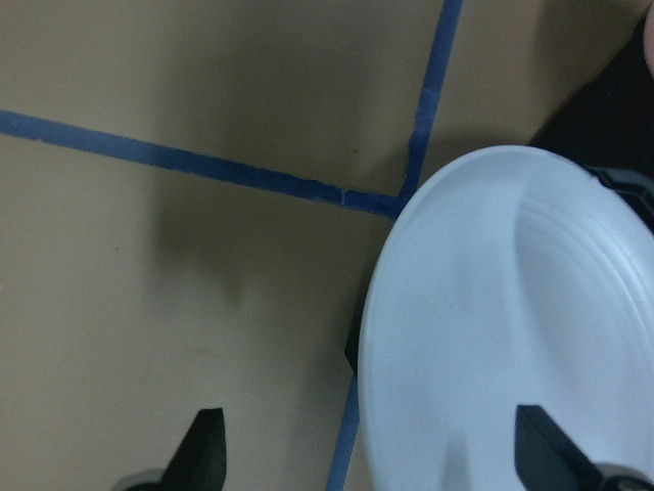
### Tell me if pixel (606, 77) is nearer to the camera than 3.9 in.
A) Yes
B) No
B)

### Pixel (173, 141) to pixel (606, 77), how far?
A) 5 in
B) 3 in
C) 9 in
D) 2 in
C)

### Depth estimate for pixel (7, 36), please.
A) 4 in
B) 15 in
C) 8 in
C)

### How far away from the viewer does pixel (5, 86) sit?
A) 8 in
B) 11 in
A)

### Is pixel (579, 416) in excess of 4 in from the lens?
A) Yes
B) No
A)

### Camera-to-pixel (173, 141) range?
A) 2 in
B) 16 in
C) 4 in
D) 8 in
D)

